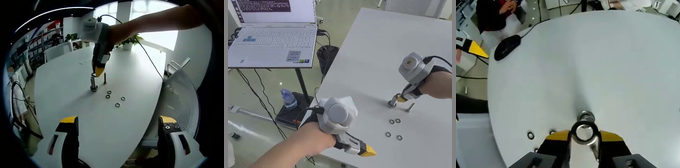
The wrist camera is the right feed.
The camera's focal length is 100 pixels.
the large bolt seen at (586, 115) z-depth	18.4 cm
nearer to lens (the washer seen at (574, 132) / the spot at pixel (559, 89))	the washer seen at (574, 132)
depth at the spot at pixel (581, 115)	18.9 cm
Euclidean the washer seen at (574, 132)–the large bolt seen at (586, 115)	7.1 cm
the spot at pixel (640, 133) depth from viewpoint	16.7 cm
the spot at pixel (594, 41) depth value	24.6 cm
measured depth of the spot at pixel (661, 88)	18.9 cm
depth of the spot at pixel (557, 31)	26.9 cm
